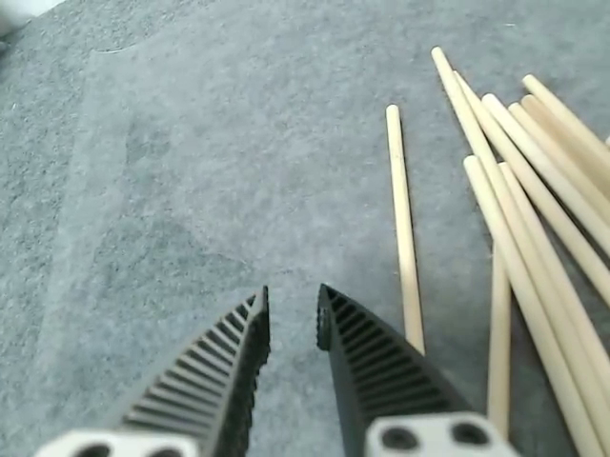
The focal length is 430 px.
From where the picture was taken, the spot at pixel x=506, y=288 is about 14.2 centimetres away.
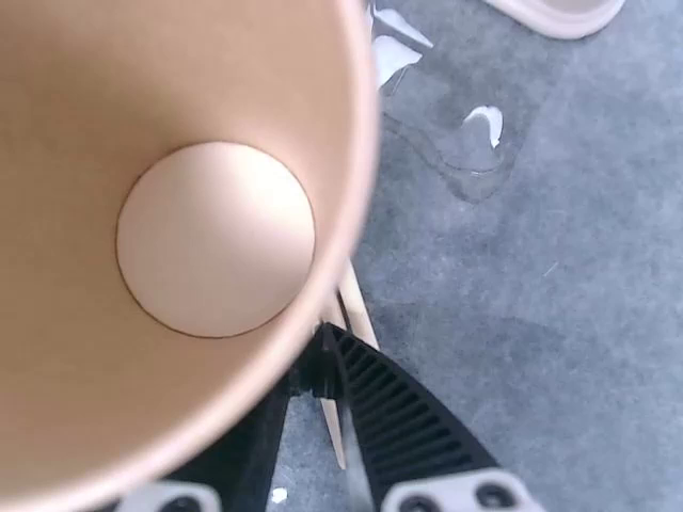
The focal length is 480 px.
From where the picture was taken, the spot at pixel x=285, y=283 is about 13.5 centimetres away.
